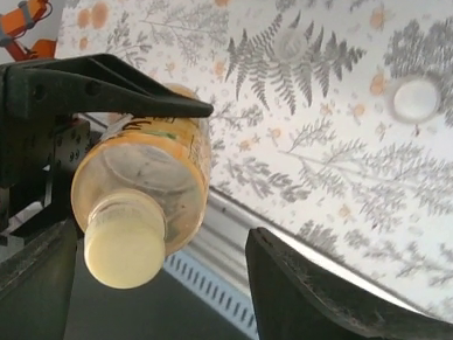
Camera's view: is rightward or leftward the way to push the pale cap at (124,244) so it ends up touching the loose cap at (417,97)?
rightward
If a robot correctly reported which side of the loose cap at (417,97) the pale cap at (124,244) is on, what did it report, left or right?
left
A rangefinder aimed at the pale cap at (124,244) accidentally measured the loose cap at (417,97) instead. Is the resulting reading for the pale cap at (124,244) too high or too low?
too high
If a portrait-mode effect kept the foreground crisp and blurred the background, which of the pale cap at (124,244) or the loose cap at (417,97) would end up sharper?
the pale cap
